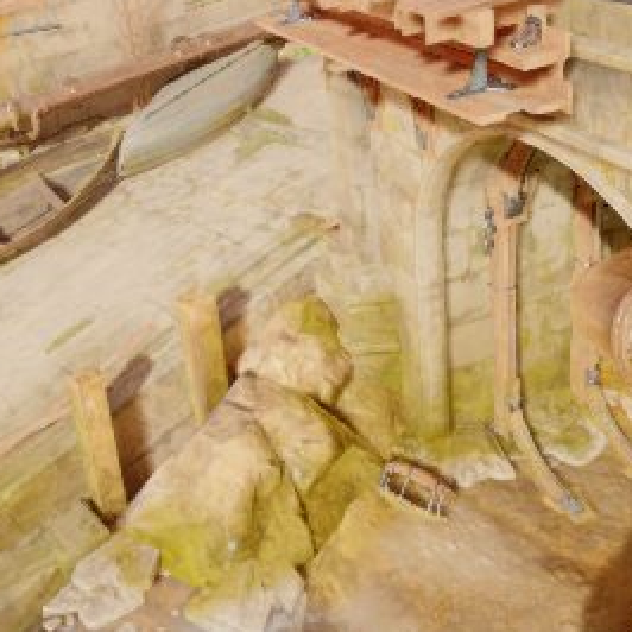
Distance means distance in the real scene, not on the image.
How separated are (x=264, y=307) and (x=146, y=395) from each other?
218cm

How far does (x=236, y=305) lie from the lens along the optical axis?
1130 cm

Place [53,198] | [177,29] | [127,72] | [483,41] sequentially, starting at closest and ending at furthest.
[483,41] → [53,198] → [127,72] → [177,29]

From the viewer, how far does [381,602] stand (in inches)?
380

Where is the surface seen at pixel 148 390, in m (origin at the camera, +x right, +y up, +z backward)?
(-2.32, -0.99, -10.49)

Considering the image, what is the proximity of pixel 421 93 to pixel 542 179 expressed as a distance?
148 inches

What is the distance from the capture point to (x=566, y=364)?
37.9 feet

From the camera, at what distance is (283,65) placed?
18395 mm

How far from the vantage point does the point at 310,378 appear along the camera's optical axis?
10875 mm

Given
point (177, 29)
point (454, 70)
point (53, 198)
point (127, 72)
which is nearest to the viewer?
point (454, 70)

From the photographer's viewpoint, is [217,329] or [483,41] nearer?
[483,41]

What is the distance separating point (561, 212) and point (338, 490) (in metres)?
4.44

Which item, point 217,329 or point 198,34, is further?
point 198,34

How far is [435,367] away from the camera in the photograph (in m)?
10.4

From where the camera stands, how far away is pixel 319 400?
1094 cm

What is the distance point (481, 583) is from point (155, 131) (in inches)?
374

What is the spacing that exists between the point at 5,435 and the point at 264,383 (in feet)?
12.0

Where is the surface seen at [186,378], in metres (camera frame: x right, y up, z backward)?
(-1.87, -0.84, -10.88)

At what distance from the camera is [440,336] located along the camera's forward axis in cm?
1020

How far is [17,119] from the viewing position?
1432 cm

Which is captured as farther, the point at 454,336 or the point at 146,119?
the point at 146,119

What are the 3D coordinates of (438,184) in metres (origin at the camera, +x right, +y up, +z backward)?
(1.29, 1.51, -8.76)

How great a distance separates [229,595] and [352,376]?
3345mm
